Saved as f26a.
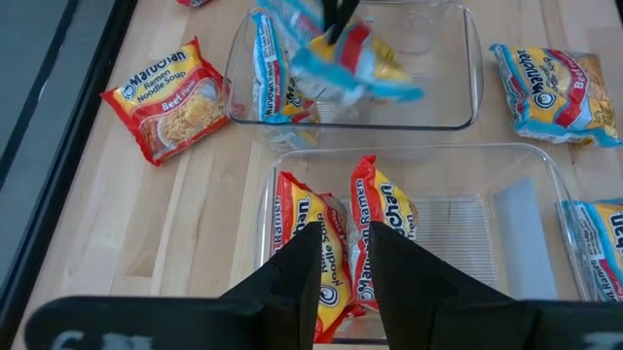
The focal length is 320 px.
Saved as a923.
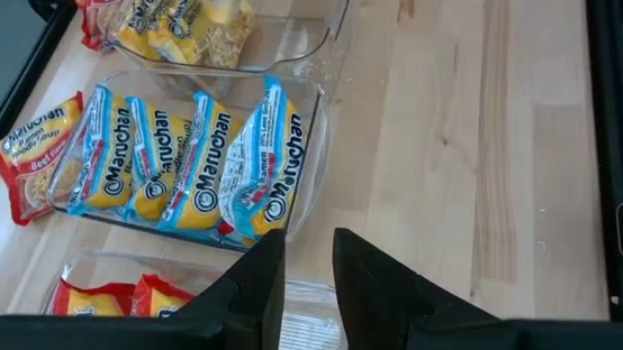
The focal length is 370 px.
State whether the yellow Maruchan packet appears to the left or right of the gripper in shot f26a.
Right.
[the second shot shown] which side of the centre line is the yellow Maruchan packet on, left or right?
Left.
